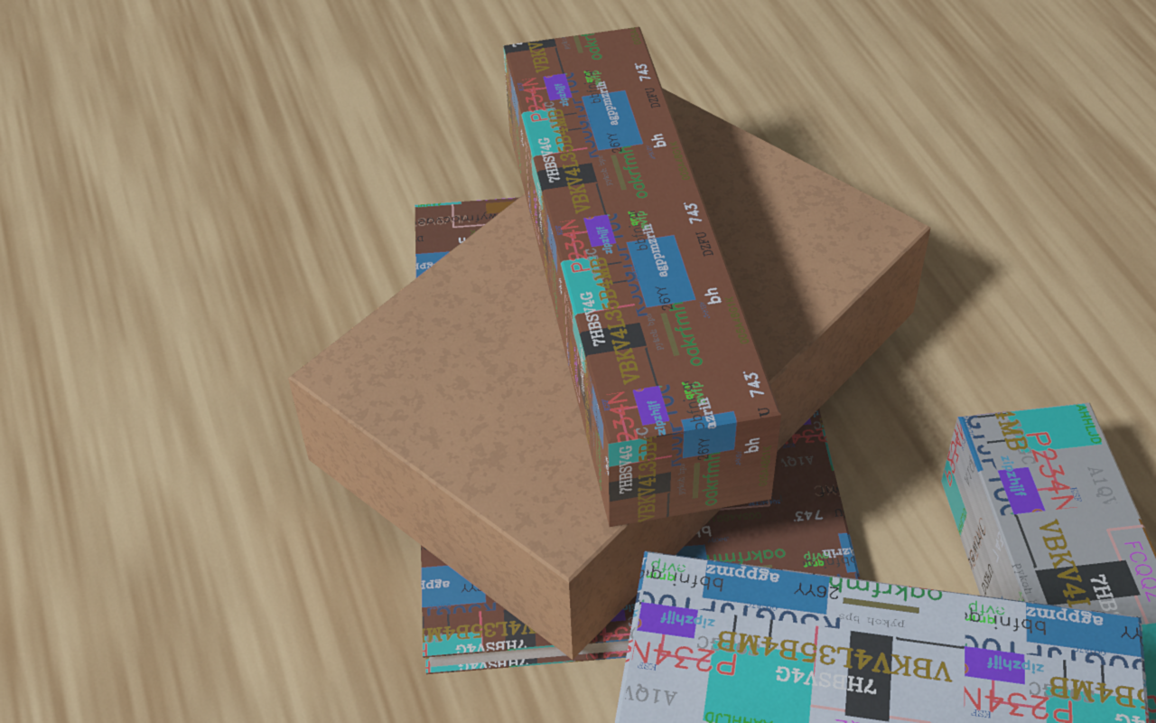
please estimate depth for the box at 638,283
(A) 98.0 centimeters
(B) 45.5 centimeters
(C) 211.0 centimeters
B
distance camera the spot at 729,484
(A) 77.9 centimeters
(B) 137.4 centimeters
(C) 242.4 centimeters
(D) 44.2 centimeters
D
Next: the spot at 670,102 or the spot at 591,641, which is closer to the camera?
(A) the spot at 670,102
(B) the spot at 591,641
B
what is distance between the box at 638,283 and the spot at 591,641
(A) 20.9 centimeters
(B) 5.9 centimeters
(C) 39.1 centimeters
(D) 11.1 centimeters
D
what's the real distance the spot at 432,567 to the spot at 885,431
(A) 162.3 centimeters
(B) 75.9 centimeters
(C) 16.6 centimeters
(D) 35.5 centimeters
C
